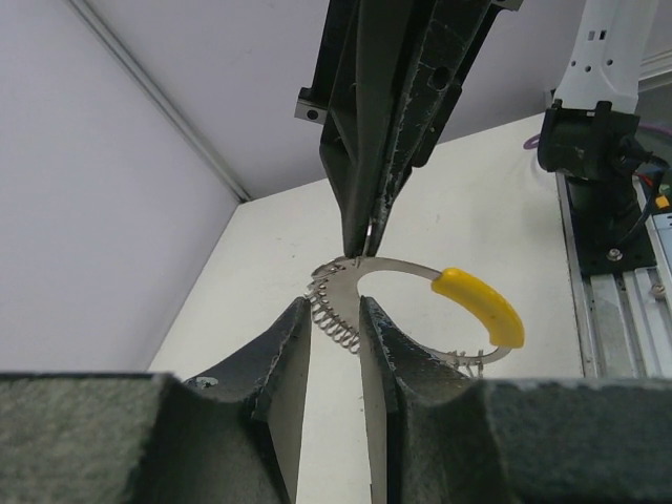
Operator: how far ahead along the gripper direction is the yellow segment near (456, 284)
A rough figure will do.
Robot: Around 0.02 m.
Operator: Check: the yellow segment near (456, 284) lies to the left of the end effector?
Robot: No.
